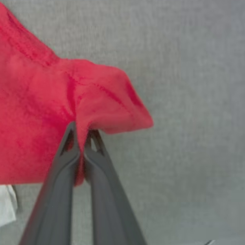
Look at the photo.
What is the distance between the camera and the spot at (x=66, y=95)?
Maybe 5.7 in.
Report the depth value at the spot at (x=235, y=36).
I'd say 6.8 in.
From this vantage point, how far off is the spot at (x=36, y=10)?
Roughly 5.4 in from the viewpoint.
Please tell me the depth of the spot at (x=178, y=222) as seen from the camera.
The camera is 6.8 in from the spot at (x=178, y=222).
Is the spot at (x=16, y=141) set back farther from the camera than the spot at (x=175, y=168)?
No.
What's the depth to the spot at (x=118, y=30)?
Approximately 6.0 in.
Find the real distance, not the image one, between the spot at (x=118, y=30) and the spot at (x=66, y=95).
roughly 2.6 in
